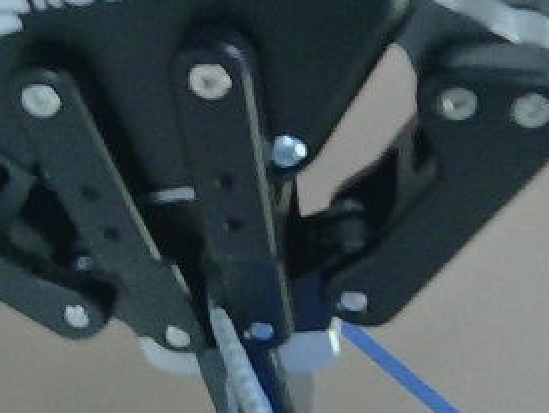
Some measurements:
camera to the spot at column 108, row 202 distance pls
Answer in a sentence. From the viewpoint of this photo, the spot at column 108, row 202 is 14.7 cm away.
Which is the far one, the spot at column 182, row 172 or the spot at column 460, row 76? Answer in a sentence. Of the spot at column 182, row 172 and the spot at column 460, row 76, the more distant from the viewpoint is the spot at column 182, row 172.
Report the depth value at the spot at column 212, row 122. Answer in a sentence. From where the picture was taken, the spot at column 212, row 122 is about 13.0 cm away.
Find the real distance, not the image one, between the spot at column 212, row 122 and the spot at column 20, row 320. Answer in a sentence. The spot at column 212, row 122 and the spot at column 20, row 320 sit about 45.2 cm from each other.
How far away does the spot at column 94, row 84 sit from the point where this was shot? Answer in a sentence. The distance between the camera and the spot at column 94, row 84 comes out to 13.5 cm.
